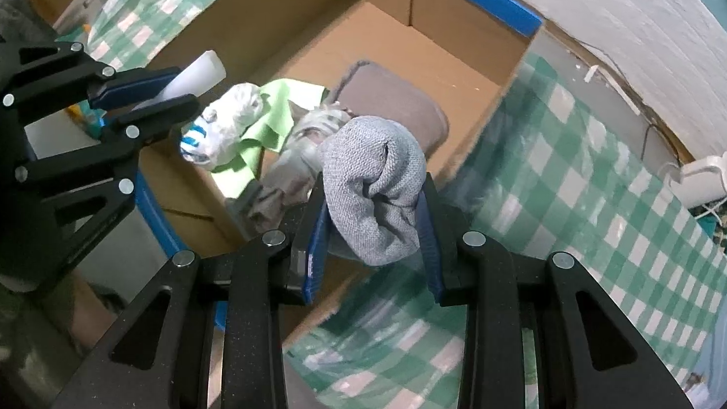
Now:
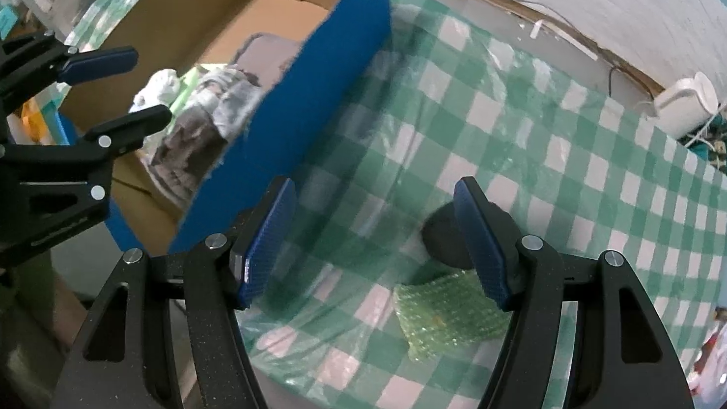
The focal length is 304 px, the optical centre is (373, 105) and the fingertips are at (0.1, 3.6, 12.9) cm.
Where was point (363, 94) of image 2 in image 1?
[475, 157]
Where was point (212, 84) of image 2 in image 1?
[315, 133]
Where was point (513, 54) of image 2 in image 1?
[604, 134]
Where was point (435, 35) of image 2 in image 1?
[546, 103]
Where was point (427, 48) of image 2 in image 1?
[538, 118]
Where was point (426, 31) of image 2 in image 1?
[538, 97]
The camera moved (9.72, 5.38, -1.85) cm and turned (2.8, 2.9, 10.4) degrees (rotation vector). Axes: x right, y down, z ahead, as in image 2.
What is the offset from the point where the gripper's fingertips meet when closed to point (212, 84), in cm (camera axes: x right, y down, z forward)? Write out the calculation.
Match in image 1: (315, 133)
Lens distortion: too large to triangulate
Depth ~ 21.8 cm
Right of the camera ~ -12.8 cm
Down from the camera ~ -1.6 cm
Offset = (right, down, depth) - fingertips = (-12.8, -1.6, 21.8) - (0.1, 3.6, 12.9) = (-12.9, -5.2, 8.9) cm
Between the fingers? no
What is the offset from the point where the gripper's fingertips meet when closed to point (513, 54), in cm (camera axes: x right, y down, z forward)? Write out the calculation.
Match in image 1: (604, 134)
Lens distortion: too large to triangulate
Depth ~ 29.2 cm
Right of the camera ~ 14.6 cm
Down from the camera ~ -5.4 cm
Offset = (right, down, depth) - fingertips = (14.6, -5.4, 29.2) - (0.1, 3.6, 12.9) = (14.5, -9.0, 16.3) cm
Between the fingers? no
